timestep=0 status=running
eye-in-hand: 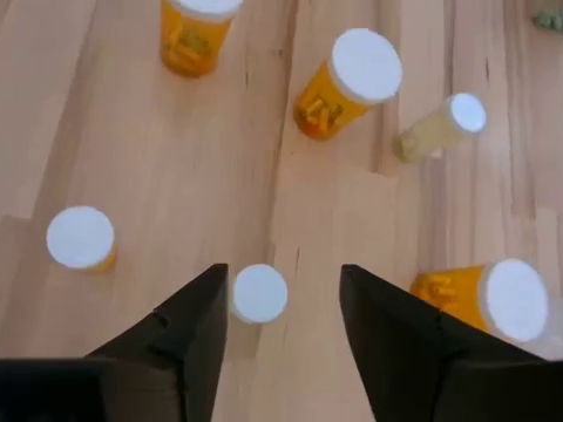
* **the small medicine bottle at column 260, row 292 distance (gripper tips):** 7 centimetres
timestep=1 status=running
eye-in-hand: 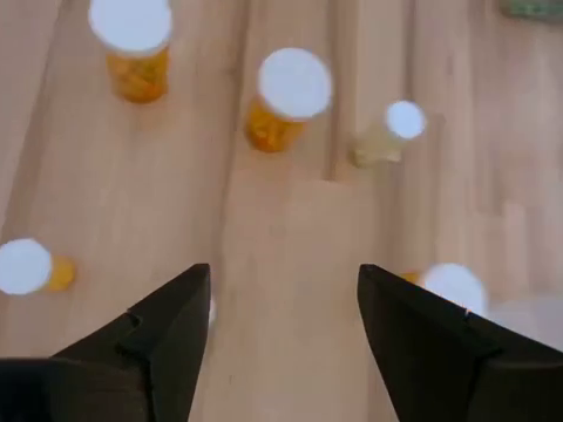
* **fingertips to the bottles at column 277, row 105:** 14 centimetres
